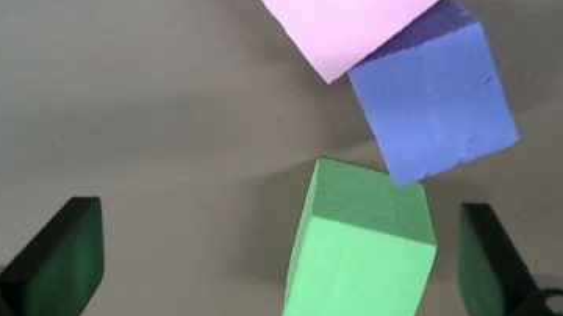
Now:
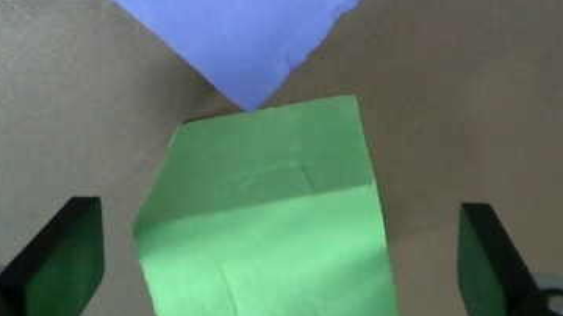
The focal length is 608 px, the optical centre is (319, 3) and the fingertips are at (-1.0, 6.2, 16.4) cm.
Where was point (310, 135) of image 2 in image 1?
[399, 200]
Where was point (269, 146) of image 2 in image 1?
[377, 197]
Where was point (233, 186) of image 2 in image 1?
[360, 214]
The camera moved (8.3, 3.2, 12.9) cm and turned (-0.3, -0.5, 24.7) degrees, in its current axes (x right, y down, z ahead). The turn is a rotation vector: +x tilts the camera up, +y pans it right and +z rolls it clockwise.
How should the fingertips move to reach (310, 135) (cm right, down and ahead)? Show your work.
Same point in image 1: (399, 200)
Lens distortion: small
Without the rotation = (399, 200) rotated by (0.3, 0.5, -24.7) degrees = (479, 144)
Shift in x = 479 - 310 = 169 px
Pixels from centre = 479 - 319 = 160 px
Depth = (focal length · move right - pixels from centre · move ahead) / shift = (608 · 8.3 - 160 · 12.9) / 169 = (5046.4 - 2064) / 169 = 2982.4 / 169 = 17.6 cm
Right of the camera = (x - centre x) · depth / focal length = (310 - 319) · 17.6 / 608 = -0.3 cm
Down from the camera = (y - centre y) · depth / focal length = (135 - 3) · 17.6 / 608 = 3.8 cm
From the fingertips = (right, down, depth) - fingertips = (-0.3, 3.8, 17.6) - (-1.0, 6.2, 16.4) = (0.7, -2.4, 1.2) cm
Would the fingertips close on that exact spot? no
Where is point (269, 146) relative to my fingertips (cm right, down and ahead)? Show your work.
Same point in image 1: (377, 197)
Lens distortion: small
Without the rotation = (377, 197) rotated by (0.3, 0.5, -24.7) degrees = (457, 151)
Shift in x = 457 - 269 = 188 px
Pixels from centre = 457 - 319 = 138 px
Depth = (focal length · move right - pixels from centre · move ahead) / shift = (608 · 8.3 - 138 · 12.9) / 188 = (5046.4 - 1780.2) / 188 = 3266.2 / 188 = 17.4 cm
Right of the camera = (x - centre x) · depth / focal length = (269 - 319) · 17.4 / 608 = -1.4 cm
Down from the camera = (y - centre y) · depth / focal length = (146 - 3) · 17.4 / 608 = 4.1 cm
From the fingertips = (right, down, depth) - fingertips = (-1.4, 4.1, 17.4) - (-1.0, 6.2, 16.4) = (-0.4, -2.1, 1.0) cm
Would the fingertips close on that exact spot? no
